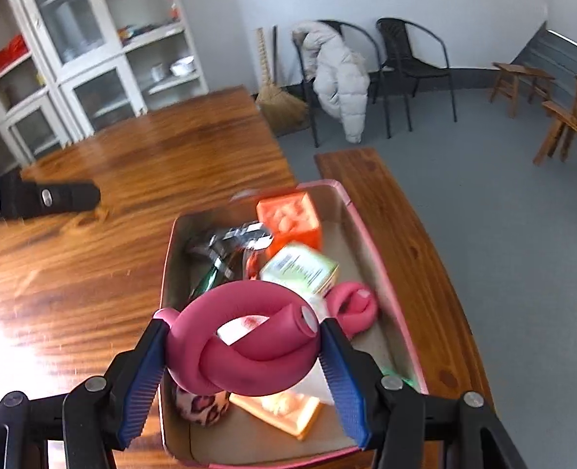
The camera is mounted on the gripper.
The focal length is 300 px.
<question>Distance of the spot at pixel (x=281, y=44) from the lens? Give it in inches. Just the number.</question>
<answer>71</answer>
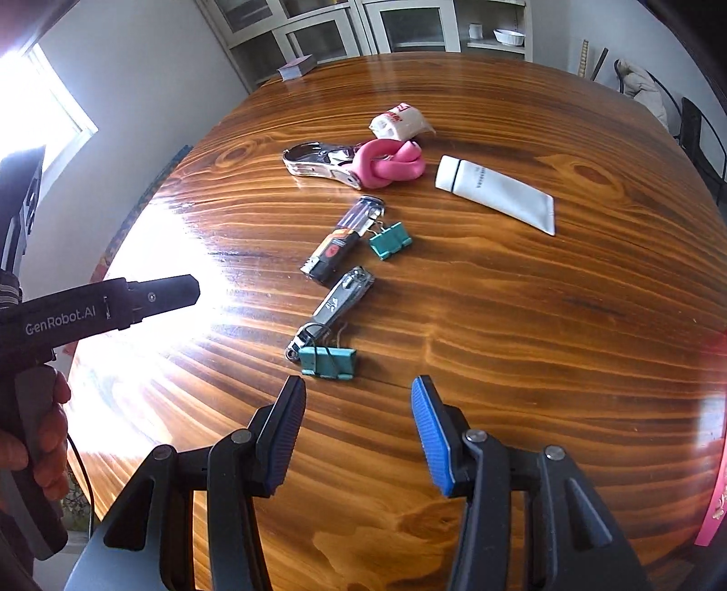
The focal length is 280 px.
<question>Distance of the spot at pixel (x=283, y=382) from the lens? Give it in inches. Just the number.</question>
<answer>7</answer>
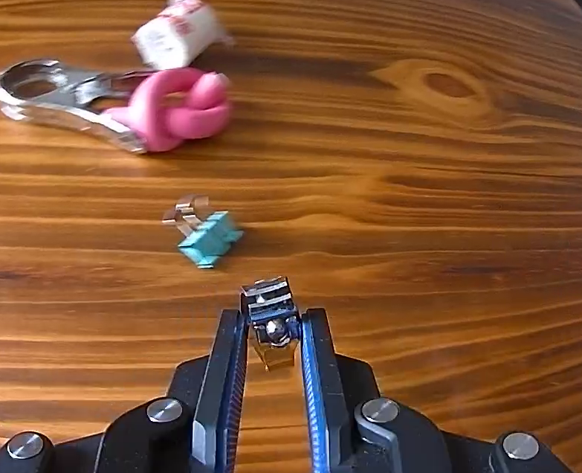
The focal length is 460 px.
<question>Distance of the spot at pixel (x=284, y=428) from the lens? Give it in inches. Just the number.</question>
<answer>8</answer>
